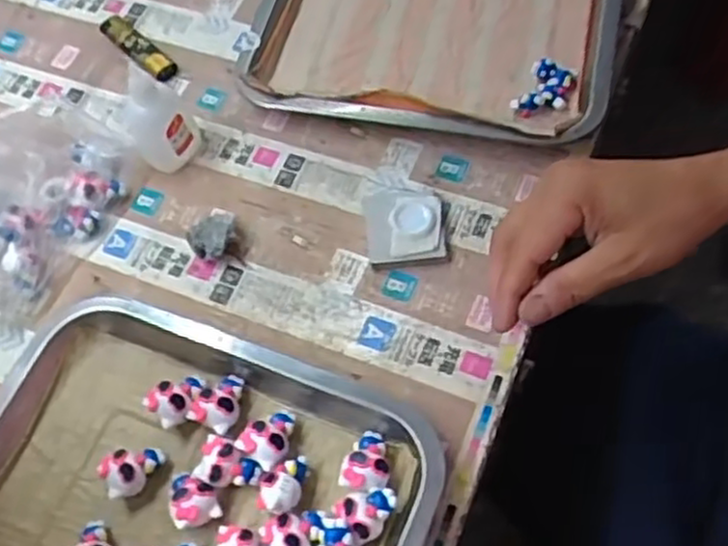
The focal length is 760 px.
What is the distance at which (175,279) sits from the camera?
0.497 meters

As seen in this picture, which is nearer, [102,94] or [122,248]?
[122,248]

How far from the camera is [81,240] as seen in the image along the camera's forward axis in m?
0.515

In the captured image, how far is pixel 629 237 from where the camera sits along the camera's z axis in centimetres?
37.3

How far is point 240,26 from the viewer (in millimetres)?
580

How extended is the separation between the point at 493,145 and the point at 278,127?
152 millimetres

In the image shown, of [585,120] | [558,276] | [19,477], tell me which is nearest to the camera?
[558,276]

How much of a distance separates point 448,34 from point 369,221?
0.555ft

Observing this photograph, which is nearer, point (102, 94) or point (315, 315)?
point (315, 315)

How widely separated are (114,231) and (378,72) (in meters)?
0.217

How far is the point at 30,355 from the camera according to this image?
0.457 meters

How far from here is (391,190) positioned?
50.5 cm

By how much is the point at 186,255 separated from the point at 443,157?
0.185 m

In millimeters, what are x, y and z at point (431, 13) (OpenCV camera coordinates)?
(51, -196, 570)

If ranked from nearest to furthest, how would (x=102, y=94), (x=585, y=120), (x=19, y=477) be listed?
(x=19, y=477), (x=585, y=120), (x=102, y=94)

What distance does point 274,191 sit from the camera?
51.7 cm

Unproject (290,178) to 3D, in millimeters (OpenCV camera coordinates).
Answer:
(-51, -65, 524)

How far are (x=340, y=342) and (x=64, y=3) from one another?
37.7 cm

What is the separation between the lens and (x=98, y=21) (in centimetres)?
59.6

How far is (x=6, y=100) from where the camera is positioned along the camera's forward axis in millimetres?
579

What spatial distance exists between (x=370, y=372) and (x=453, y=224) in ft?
0.376

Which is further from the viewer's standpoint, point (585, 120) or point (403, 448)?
point (585, 120)

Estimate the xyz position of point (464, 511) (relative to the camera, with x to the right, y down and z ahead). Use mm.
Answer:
(55, 130, 412)
